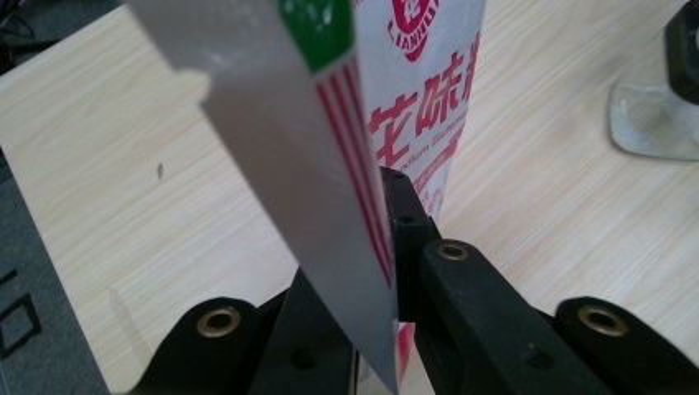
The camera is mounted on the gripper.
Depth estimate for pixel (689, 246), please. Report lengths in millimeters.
251

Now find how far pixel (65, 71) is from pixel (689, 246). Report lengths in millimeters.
571

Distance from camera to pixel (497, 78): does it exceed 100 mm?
yes

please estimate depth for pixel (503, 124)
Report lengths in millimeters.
299

